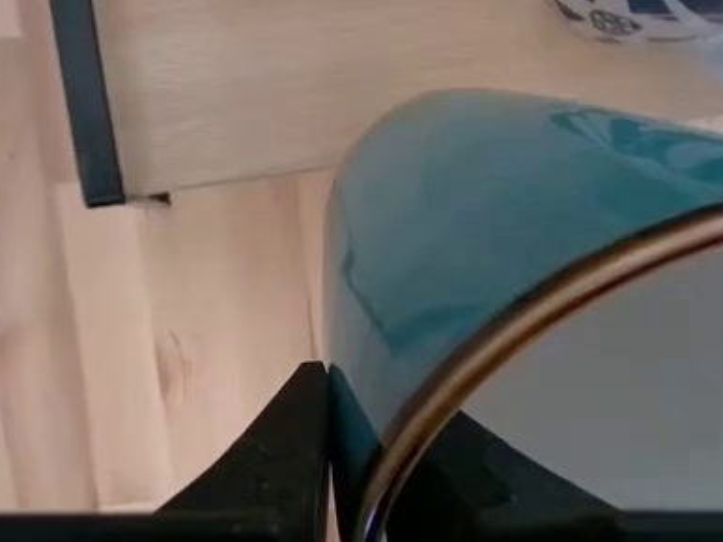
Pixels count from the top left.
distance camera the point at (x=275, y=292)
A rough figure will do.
~14 inches
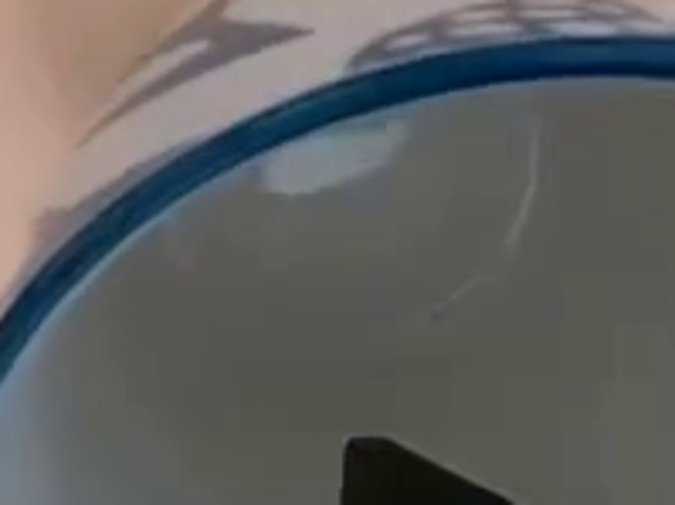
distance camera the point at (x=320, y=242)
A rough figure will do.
~7 inches
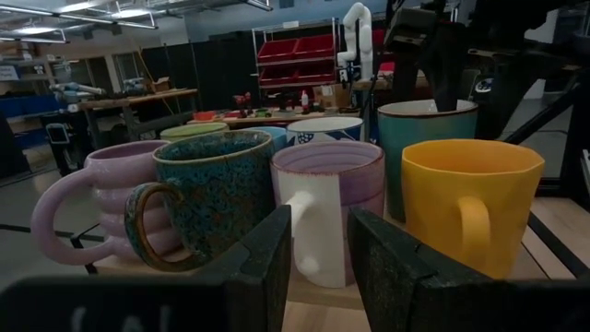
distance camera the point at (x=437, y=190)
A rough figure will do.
~8 inches
